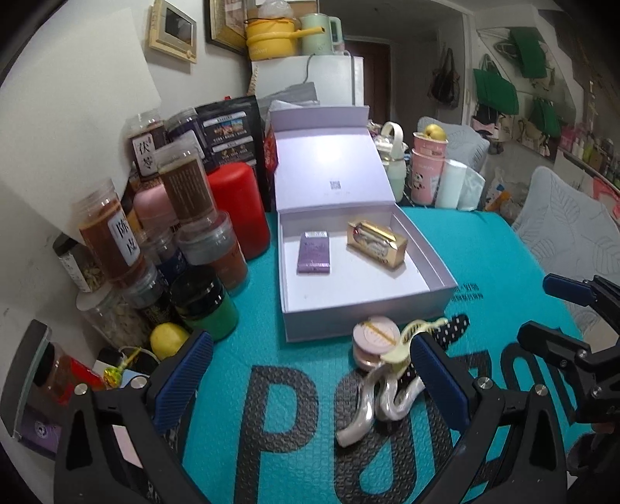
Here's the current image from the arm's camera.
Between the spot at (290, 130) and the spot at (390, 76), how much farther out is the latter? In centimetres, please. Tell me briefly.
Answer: By about 223.0 cm.
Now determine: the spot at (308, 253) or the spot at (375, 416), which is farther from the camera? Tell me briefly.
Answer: Farther: the spot at (308, 253)
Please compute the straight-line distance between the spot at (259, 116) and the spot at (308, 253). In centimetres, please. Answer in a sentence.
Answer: I'd say 29.3 cm.
